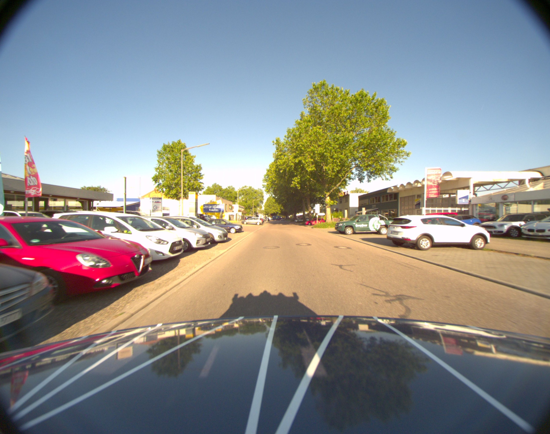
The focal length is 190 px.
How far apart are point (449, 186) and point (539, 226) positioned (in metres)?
12.1

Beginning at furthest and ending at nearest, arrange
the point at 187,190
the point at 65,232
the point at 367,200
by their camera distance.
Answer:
the point at 367,200
the point at 187,190
the point at 65,232

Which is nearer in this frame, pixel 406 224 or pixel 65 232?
pixel 65 232

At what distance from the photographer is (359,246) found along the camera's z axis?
11815 mm

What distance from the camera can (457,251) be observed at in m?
9.93

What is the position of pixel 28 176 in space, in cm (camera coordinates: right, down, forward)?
(-1291, -224, 1008)

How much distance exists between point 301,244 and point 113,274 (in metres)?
9.41

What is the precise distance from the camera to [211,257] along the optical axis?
26.3 ft

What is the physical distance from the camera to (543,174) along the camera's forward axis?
1924 centimetres

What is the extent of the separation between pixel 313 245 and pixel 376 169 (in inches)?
582

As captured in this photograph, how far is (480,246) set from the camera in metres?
9.11

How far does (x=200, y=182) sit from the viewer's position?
36224mm

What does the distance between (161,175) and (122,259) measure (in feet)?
114

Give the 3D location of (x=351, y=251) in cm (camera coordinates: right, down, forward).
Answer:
(390, 166, 994)

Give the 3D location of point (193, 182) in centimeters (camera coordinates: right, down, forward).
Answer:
(-1441, -632, 3359)

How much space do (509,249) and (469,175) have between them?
14.1 meters

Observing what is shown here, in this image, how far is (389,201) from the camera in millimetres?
33830

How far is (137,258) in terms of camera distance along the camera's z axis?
436 centimetres

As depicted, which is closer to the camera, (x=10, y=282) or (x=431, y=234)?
(x=10, y=282)

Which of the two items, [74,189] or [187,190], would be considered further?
[187,190]

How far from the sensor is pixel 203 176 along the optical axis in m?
35.8

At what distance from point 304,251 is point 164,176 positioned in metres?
32.5

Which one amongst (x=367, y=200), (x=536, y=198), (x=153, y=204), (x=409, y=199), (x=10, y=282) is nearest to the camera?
(x=10, y=282)
